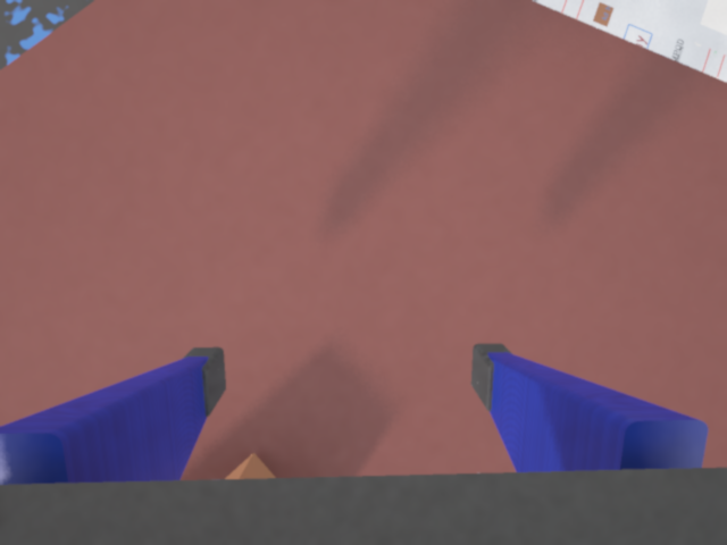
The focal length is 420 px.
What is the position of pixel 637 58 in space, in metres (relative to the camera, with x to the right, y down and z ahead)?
(0.118, -0.092, 0.179)

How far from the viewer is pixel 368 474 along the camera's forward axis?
0.159m

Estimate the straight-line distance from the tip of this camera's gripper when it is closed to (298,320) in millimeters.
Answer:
42

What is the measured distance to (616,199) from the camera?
0.173m

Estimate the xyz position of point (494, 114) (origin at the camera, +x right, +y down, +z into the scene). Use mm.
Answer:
(55, -66, 173)

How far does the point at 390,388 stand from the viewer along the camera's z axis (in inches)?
6.36

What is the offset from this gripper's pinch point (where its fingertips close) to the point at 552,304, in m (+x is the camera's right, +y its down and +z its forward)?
(0.081, -0.016, 0.042)

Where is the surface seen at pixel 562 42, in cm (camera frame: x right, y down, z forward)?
(8.5, -9.8, 17.8)

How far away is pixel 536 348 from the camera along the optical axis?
16.6cm

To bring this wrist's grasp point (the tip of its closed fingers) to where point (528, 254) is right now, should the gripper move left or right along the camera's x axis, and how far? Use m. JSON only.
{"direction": "right", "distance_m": 0.072}

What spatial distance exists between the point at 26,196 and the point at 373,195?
13.3cm

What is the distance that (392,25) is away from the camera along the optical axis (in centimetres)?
17.4

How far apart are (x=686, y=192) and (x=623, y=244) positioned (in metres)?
0.037

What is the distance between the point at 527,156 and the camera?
0.566ft

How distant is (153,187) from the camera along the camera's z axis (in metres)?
0.162

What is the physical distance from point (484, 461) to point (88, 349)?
157mm

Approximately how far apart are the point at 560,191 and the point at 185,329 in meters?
0.160

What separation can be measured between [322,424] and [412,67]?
149 millimetres

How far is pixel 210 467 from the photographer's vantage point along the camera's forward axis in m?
0.155

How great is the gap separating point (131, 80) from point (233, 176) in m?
0.056

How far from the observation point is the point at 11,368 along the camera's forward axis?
15.4 cm
